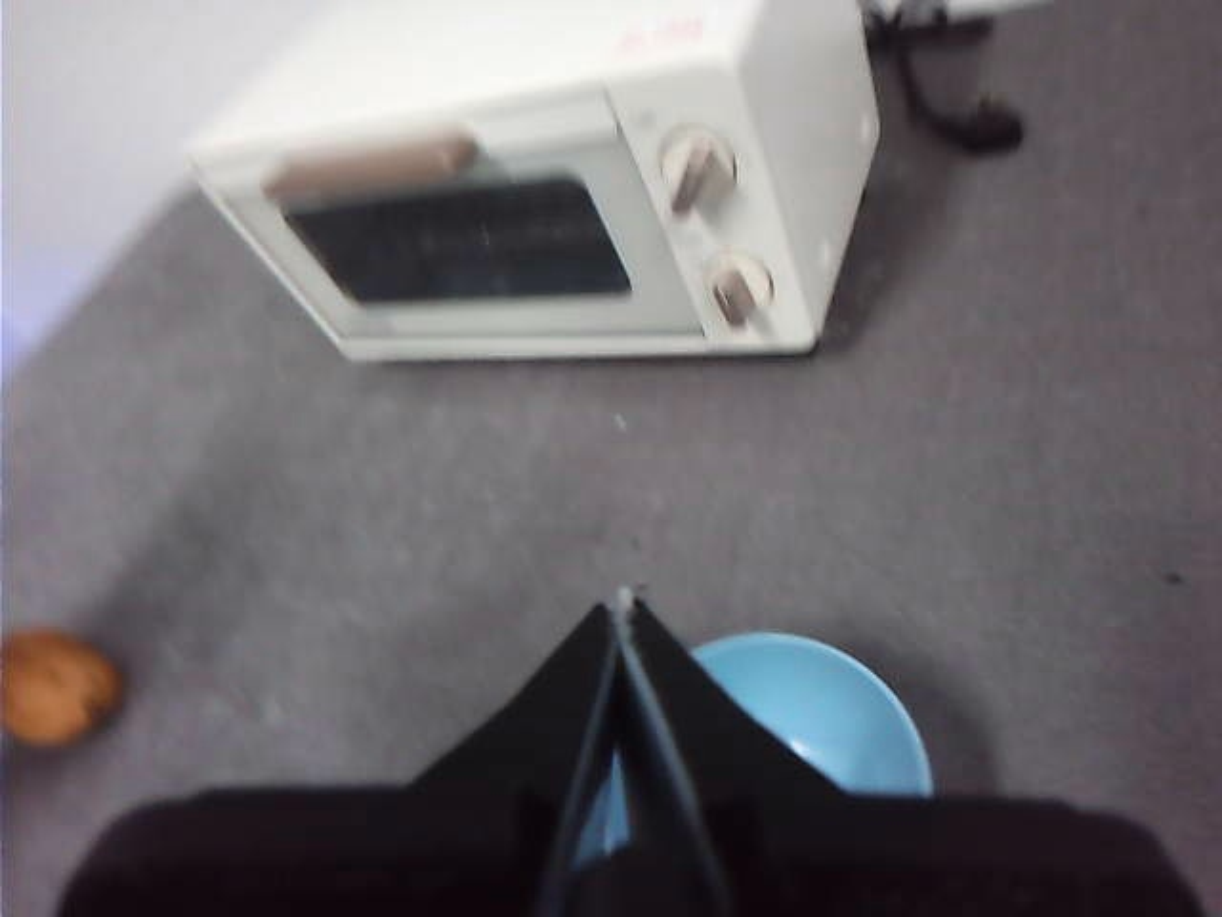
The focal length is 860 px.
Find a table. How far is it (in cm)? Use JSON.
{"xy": [1032, 438], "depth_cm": 42.6}
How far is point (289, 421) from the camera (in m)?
0.653
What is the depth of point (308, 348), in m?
0.709
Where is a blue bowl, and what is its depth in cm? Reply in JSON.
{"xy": [823, 717], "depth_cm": 35.7}
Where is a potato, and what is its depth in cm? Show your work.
Position in the image: (52, 686)
Endpoints: (63, 631), (63, 746)
Size in pixels = 746 − 631 = 115 px
Actual size ≈ 6.7 cm
Depth = focal length × actual size ÷ size in pixels = 860 × 6.7 ÷ 115 = 50.1 cm
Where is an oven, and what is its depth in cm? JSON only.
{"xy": [556, 170], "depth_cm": 43.8}
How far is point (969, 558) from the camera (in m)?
0.399
